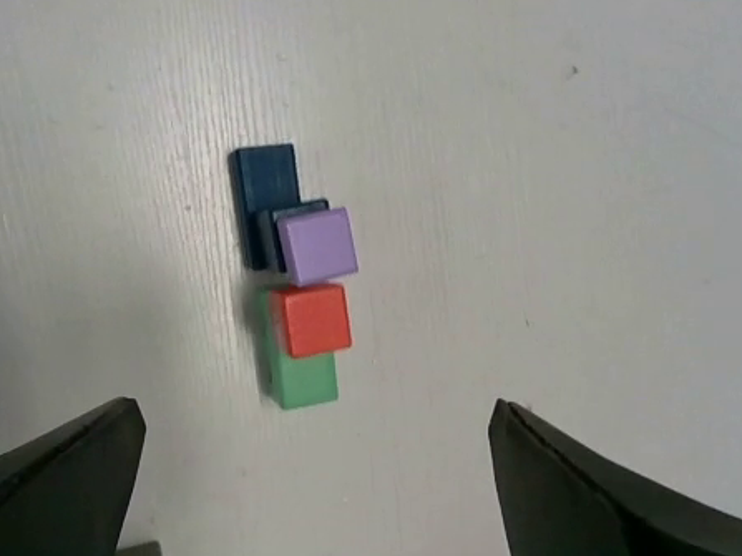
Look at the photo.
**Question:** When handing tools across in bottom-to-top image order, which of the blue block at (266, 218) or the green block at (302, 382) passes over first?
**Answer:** the green block

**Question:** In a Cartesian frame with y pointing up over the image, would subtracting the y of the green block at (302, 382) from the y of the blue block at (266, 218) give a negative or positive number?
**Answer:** positive

